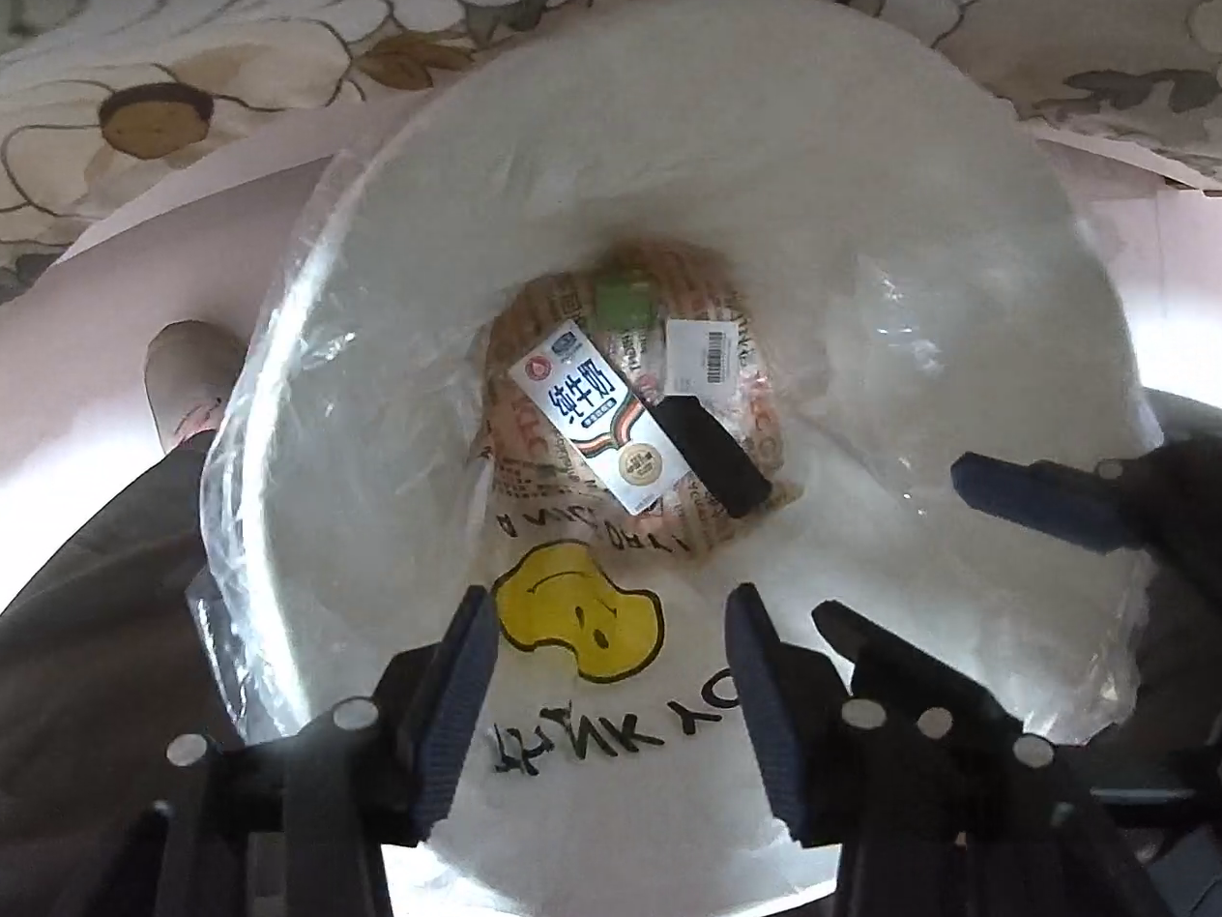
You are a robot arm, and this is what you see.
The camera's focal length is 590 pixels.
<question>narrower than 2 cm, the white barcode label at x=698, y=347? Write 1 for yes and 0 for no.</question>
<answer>0</answer>
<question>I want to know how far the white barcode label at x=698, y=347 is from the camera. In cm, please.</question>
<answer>32.2 cm.</answer>
